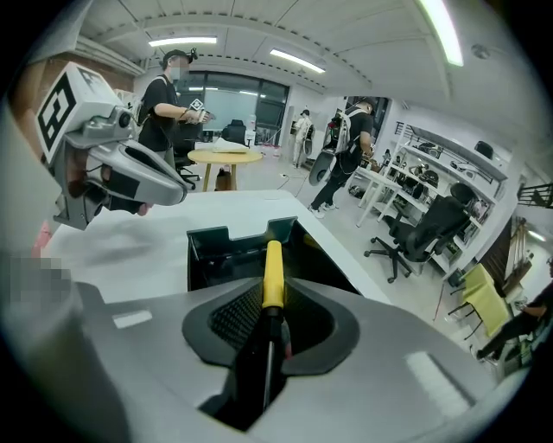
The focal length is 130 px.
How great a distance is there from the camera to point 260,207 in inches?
10.43

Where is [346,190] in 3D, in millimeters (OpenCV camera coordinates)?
(1163, -418, 1961)

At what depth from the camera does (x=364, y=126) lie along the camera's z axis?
1.017m

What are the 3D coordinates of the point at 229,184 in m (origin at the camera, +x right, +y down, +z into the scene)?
(-0.417, -0.289, 1.143)

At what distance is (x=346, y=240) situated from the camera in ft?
4.876

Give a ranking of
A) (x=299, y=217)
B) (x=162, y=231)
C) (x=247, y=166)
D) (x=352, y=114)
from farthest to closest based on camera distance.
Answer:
(x=247, y=166), (x=352, y=114), (x=299, y=217), (x=162, y=231)

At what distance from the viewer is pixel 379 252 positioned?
48.18 inches

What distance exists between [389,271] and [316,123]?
4510 millimetres

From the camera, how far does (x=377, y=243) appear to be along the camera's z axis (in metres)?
1.528

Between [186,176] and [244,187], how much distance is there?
101.4 centimetres

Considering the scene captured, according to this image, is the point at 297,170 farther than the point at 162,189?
Yes

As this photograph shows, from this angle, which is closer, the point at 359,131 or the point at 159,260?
the point at 159,260

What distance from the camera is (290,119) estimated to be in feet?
11.235

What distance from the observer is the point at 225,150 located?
0.919 meters

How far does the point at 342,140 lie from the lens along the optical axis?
1141 millimetres

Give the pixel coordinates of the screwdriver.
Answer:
(273,276)

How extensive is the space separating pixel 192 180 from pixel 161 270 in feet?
7.902

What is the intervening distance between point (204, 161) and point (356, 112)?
1526mm
